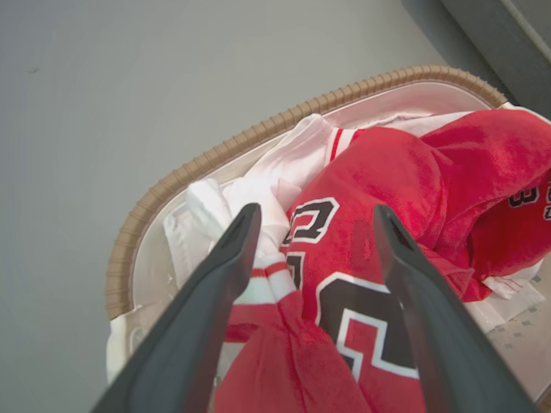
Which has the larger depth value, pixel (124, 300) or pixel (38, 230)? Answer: pixel (38, 230)
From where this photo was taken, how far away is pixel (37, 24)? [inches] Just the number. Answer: 10.8
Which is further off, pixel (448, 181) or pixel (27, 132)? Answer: pixel (27, 132)
